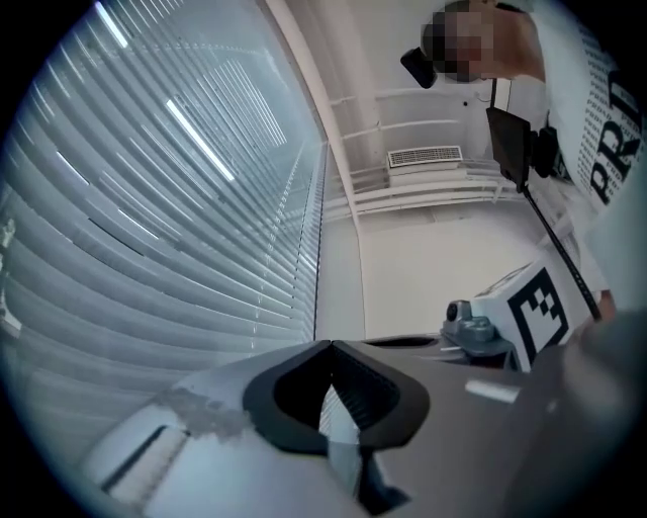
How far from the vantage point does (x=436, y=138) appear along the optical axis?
4.912 feet

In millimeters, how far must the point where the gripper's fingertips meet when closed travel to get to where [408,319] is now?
1677

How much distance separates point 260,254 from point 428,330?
1.745m

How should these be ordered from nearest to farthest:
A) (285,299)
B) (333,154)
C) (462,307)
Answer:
(462,307) → (285,299) → (333,154)

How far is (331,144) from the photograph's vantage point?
97.1 centimetres

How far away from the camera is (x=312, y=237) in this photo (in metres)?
0.465

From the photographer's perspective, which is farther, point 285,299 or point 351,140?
point 351,140

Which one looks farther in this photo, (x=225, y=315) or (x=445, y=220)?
(x=445, y=220)

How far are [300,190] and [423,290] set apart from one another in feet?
5.482

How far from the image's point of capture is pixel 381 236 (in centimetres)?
199.4

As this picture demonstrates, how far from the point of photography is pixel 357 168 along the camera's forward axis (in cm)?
209.1

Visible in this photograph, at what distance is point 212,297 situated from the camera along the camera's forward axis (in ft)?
0.536

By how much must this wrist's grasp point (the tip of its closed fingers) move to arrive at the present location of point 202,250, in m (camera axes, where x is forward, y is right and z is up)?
(0.050, -0.162, 0.066)

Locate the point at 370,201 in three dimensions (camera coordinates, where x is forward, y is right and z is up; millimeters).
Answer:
(1841, 565, 748)

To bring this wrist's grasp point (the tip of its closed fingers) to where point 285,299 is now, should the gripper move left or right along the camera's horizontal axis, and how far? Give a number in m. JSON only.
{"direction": "left", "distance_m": 0.094}

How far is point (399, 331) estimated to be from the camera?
1403mm

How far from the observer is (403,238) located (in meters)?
1.888

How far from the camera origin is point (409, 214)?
2.041 meters

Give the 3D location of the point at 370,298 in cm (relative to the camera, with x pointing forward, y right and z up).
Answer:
(163.5, 49.2, -43.2)

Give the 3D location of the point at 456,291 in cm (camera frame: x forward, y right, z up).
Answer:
(139.3, 146.2, -35.7)

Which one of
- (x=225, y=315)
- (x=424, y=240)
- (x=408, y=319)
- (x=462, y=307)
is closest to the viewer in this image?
(x=462, y=307)

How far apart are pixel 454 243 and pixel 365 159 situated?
1.685m

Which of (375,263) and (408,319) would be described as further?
(375,263)

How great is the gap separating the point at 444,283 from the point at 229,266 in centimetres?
197.7

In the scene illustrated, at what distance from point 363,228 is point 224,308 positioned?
84.07 inches

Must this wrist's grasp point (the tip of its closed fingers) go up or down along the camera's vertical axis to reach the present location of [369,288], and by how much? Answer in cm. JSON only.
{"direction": "down", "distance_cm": 27.5}

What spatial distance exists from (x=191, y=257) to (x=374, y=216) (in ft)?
7.668
